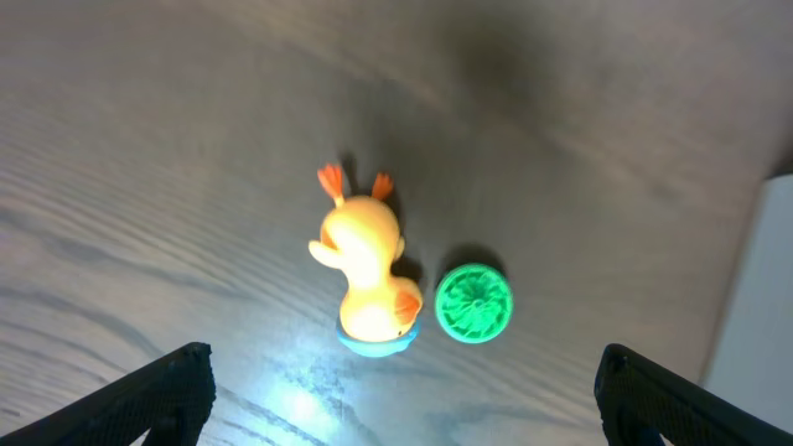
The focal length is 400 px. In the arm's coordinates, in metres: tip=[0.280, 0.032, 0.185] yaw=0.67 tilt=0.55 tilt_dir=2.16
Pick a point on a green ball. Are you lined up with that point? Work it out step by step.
Green ball: at (475, 292)
Going straight down, the gripper lands at: (383, 302)
Gap right in the picture ≈ 0.061 m
Gap up in the picture ≈ 0.004 m
Picture right, in the arm's axes = (cos(yaw), sin(yaw)) = (cos(0.67), sin(0.67)) = (0.784, 0.621)
Picture up, in the arm's axes = (-sin(yaw), cos(yaw)) = (-0.621, 0.784)
Move = gap right · picture right + gap up · picture up = 0.061 · (0.784, 0.621) + 0.004 · (-0.621, 0.784) = (0.045, 0.041) m
New position = tip + move = (0.280, 0.032) + (0.045, 0.041) = (0.325, 0.073) m
Length of the move = √(0.045² + 0.041²) = 0.061 m
Lined up (within 0.02 m)? 0.061 ≥ 0.02, so no
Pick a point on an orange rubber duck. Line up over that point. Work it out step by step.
Orange rubber duck: at (359, 247)
Going straight down, the gripper lands at: (383, 302)
Gap right in the picture ≈ -0.015 m
Gap up in the picture ≈ 0.032 m
Picture right, in the arm's axes = (cos(yaw), sin(yaw)) = (cos(0.67), sin(0.67)) = (0.784, 0.621)
Picture up, in the arm's axes = (-sin(yaw), cos(yaw)) = (-0.621, 0.784)
Move = gap right · picture right + gap up · picture up = -0.015 · (0.784, 0.621) + 0.032 · (-0.621, 0.784) = (-0.032, 0.016) m
New position = tip + move = (0.280, 0.032) + (-0.032, 0.016) = (0.248, 0.048) m
Length of the move = √((-0.032)² + 0.016²) = 0.036 m
Lined up before the move (within 0.02 m)? 0.036 ≥ 0.02, so no
